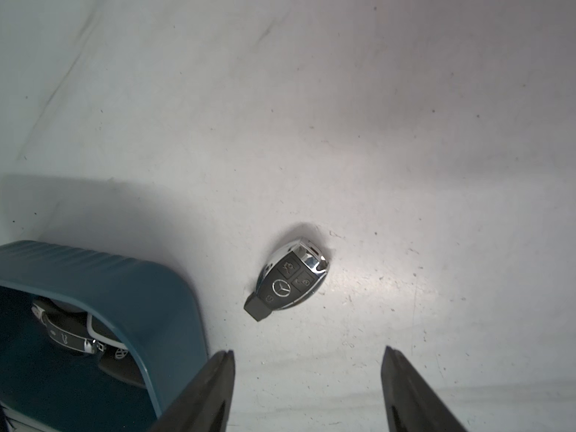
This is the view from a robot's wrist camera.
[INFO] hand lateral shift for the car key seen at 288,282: left: 14 mm
